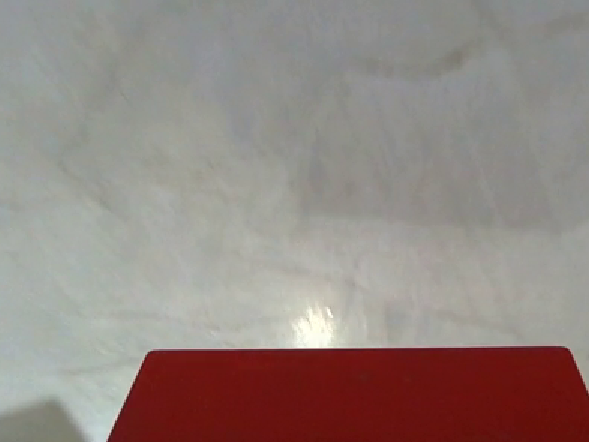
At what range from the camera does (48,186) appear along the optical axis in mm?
153

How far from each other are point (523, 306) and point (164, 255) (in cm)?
9.0

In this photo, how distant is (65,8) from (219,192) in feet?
0.169

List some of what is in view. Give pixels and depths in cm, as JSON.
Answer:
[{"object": "table", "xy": [330, 117], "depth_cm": 13.1}]

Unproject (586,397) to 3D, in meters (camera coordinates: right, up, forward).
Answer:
(0.039, -0.023, 0.073)

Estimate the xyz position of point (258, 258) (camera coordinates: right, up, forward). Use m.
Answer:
(-0.009, -0.009, 0.147)

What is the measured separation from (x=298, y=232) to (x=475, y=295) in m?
0.045

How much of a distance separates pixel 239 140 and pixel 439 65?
4.8 centimetres

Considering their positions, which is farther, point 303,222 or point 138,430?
point 303,222

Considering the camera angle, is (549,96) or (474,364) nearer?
(474,364)

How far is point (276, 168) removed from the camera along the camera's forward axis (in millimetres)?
138

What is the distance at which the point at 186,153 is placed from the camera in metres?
0.141

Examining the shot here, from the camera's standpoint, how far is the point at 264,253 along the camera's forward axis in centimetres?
14.6

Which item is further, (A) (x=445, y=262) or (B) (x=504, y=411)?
(A) (x=445, y=262)

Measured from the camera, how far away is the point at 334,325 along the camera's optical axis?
0.489 ft

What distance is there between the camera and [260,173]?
13.9cm

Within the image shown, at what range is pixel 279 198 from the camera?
0.140 m

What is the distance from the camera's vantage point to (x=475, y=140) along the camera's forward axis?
12.5 centimetres
